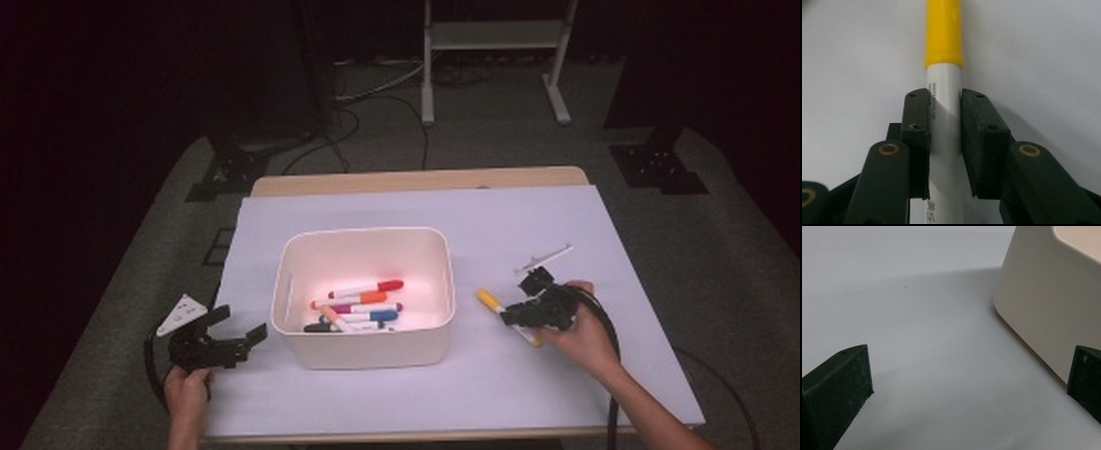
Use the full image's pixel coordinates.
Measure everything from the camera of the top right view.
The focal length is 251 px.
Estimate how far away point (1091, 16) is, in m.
0.12
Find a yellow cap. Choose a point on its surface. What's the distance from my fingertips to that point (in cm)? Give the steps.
Where the fingertips would meet: at (938, 105), depth ≈ 11.2 cm
Yellow cap: at (944, 22), depth ≈ 9.6 cm
Forward = object depth − fingertip depth = 9.6 − 11.2 = -1.6 cm
Right of the fingertips ≈ 0.1 cm
Down from the fingertips ≈ -3.3 cm
Straight-line distance = √(forward² + right² + down²) = √((-1.6)² + 0.1² + (-3.3)²) = 3.7 cm
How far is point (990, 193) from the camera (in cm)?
7.6
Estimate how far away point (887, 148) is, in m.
0.07
